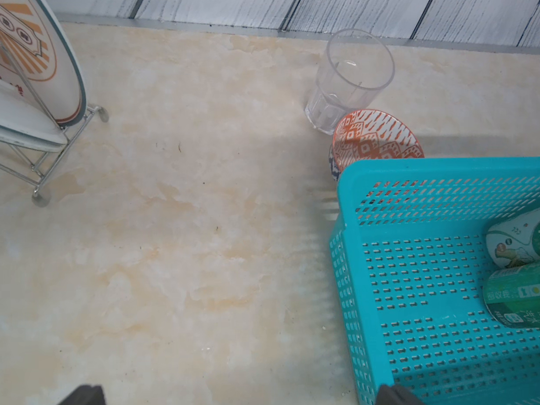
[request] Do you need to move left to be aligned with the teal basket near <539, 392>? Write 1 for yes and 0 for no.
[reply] 0
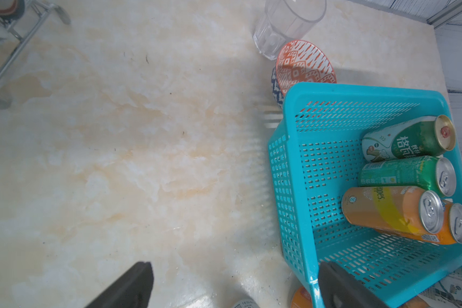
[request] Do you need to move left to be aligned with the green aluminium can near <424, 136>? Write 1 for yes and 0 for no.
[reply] 0
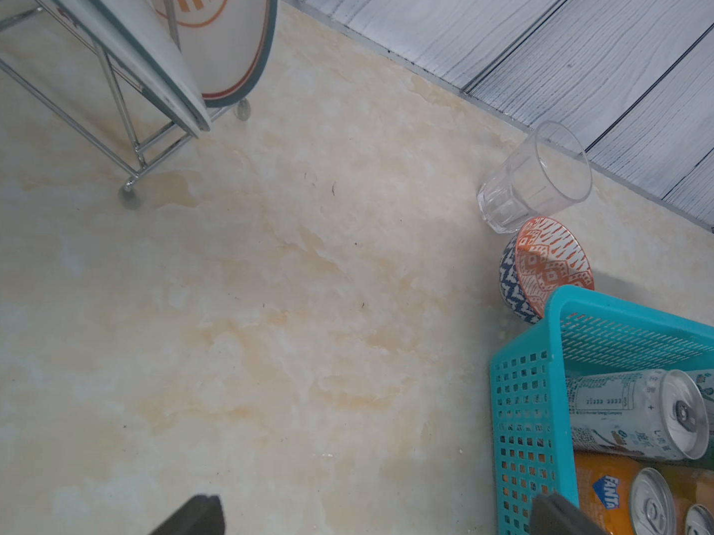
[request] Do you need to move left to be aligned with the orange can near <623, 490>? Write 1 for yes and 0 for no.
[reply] 0
